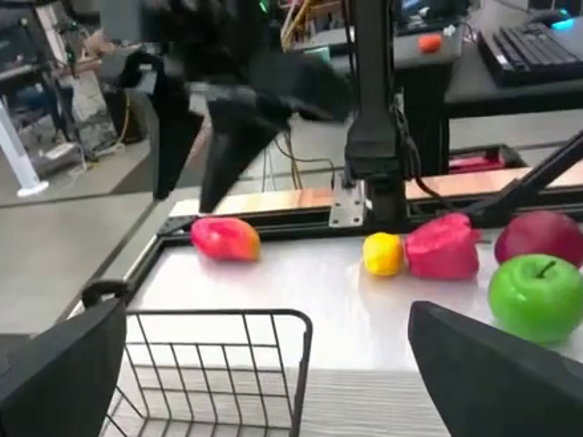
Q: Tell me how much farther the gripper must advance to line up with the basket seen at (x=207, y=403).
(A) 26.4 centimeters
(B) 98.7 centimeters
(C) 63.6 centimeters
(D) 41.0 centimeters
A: A
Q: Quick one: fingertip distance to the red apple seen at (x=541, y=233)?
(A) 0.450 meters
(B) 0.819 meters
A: A
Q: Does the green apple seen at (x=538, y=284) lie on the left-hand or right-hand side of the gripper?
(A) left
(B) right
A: B
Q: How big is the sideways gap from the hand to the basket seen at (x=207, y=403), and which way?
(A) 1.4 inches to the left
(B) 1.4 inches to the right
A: A
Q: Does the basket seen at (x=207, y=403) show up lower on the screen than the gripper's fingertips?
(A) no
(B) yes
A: B
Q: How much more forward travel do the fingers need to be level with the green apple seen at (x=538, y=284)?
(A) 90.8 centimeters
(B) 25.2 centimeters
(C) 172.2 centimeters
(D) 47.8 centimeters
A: B
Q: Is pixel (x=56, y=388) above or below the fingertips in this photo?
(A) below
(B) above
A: A
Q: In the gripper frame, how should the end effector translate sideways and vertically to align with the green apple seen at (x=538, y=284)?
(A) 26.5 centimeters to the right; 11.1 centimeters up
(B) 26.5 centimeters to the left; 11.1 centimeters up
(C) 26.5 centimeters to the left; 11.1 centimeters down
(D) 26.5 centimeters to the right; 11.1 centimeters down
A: D
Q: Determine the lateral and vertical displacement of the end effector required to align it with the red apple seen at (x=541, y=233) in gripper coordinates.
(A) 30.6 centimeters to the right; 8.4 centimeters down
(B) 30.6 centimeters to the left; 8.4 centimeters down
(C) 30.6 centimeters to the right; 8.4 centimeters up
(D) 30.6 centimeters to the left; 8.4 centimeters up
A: A
